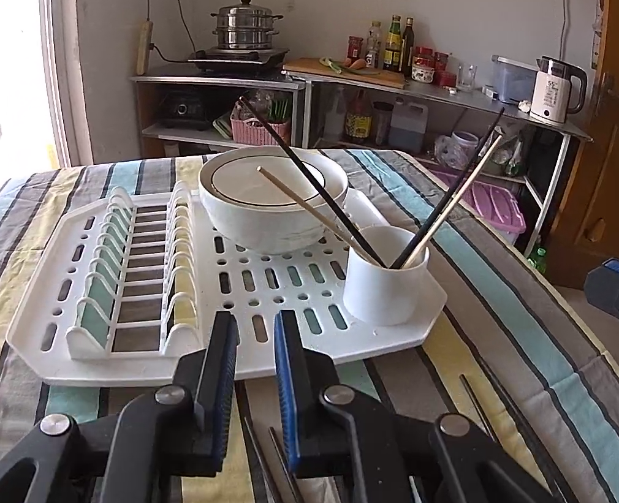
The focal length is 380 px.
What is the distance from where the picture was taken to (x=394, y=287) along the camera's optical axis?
29.3 centimetres

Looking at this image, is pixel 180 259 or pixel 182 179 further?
pixel 182 179

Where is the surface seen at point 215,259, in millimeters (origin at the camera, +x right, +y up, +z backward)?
(-96, -9, -380)

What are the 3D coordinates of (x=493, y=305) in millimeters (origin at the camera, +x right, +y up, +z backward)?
(198, -59, -367)

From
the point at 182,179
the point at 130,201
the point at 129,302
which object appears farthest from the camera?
the point at 182,179

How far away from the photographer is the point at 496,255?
1.451ft

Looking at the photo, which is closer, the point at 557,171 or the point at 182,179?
the point at 182,179

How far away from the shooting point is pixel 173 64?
4.819ft

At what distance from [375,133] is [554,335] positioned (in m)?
1.420

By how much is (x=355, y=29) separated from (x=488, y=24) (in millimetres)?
624

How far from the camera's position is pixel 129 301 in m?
0.313

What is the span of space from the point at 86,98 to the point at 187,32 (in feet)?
2.363

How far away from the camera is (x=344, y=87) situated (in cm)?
150.7

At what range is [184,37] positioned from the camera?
1.544 m

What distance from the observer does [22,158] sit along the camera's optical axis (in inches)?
69.15

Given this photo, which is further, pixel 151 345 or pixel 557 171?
pixel 557 171

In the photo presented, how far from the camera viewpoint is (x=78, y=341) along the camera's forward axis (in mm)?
237

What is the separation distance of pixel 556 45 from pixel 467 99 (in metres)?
0.681

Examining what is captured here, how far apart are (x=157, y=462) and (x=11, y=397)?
26.0 centimetres

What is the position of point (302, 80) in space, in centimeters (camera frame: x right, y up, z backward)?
(-1.3, 60.2, -123.9)

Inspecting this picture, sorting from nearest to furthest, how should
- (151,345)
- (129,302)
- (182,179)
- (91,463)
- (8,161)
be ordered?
(91,463) → (151,345) → (129,302) → (182,179) → (8,161)

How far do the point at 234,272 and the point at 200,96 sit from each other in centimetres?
134.8

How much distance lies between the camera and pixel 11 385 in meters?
0.217
